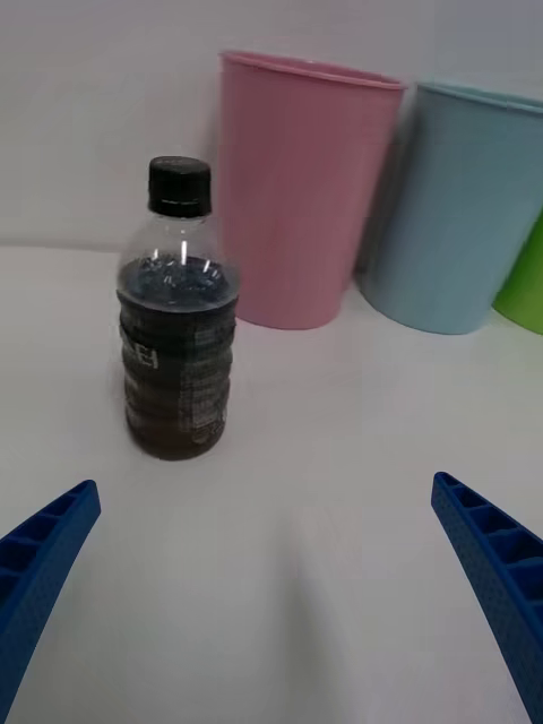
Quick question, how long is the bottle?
From one end to the other, the bottle is roughly 0.184 meters.

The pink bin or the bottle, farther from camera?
Out of the pink bin and the bottle, the one further from the camera is the pink bin.

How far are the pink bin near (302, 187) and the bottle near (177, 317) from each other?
The distance from the pink bin to the bottle is 0.200 meters.

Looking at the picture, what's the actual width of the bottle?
The physical width of the bottle comes out to 0.063 meters.

